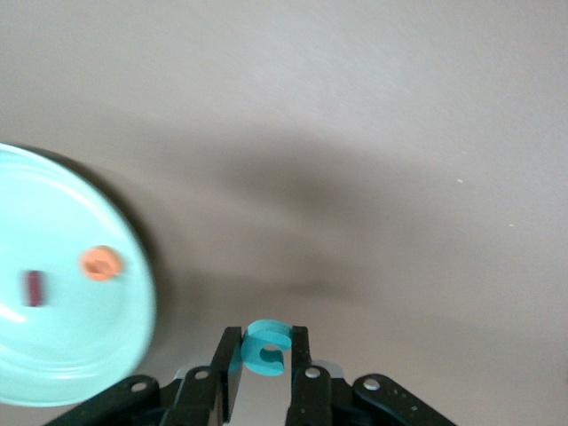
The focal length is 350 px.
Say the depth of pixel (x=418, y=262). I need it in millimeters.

236

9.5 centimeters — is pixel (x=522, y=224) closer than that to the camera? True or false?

False.

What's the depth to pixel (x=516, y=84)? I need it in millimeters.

201

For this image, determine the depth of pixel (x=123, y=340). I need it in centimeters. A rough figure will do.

25

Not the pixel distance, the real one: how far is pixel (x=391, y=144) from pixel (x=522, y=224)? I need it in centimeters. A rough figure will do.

10

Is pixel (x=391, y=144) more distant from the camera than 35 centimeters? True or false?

False.

